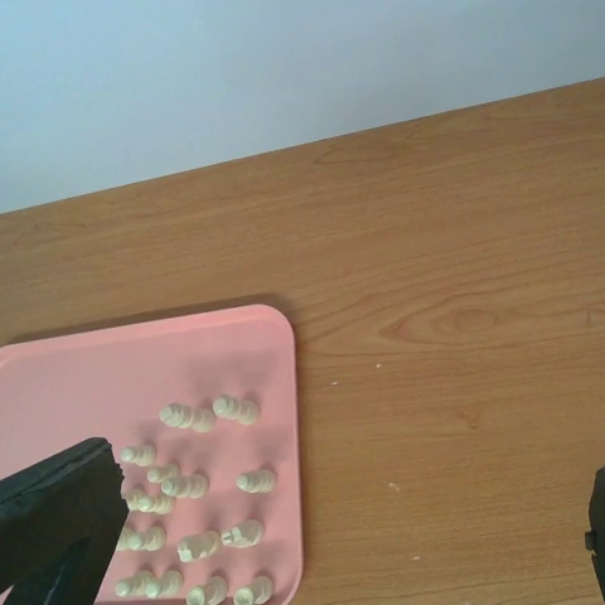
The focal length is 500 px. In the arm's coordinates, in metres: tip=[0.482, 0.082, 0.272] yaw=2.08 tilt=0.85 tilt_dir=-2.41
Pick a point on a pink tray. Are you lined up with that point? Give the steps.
Pink tray: at (44, 396)
Where the gripper would land if lowered straight down: (454, 490)
Gap right in the picture ≈ -0.346 m
Gap up in the picture ≈ 0.071 m
Picture right, in the arm's axes = (cos(yaw), sin(yaw)) = (cos(2.08), sin(2.08)) = (-0.487, 0.873)
Picture up, in the arm's axes = (-sin(yaw), cos(yaw)) = (-0.873, -0.487)
Move = gap right × picture right + gap up × picture up = -0.346 × (-0.487, 0.873) + 0.071 × (-0.873, -0.487) = (0.107, -0.337) m
New position = tip + move = (0.482, 0.082) + (0.107, -0.337) = (0.589, -0.255) m
Distance to move = √(0.107² + (-0.337)²) = 0.354 m
Lined up (within 0.02 m)? 0.354 ≥ 0.02, so no
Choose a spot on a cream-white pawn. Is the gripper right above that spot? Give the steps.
Cream-white pawn: at (232, 409)
Where the gripper would land if lowered straight down: (454, 490)
Gap right in the picture ≈ -0.158 m
Gap up in the picture ≈ 0.055 m
Picture right, in the arm's axes = (cos(yaw), sin(yaw)) = (cos(2.08), sin(2.08)) = (-0.487, 0.873)
Picture up, in the arm's axes = (-sin(yaw), cos(yaw)) = (-0.873, -0.487)
Move = gap right × picture right + gap up × picture up = -0.158 × (-0.487, 0.873) + 0.055 × (-0.873, -0.487) = (0.029, -0.165) m
New position = tip + move = (0.482, 0.082) + (0.029, -0.165) = (0.511, -0.083) m
Distance to move = √(0.029² + (-0.165)²) = 0.168 m
Lined up (within 0.02 m)? 0.168 ≥ 0.02, so no
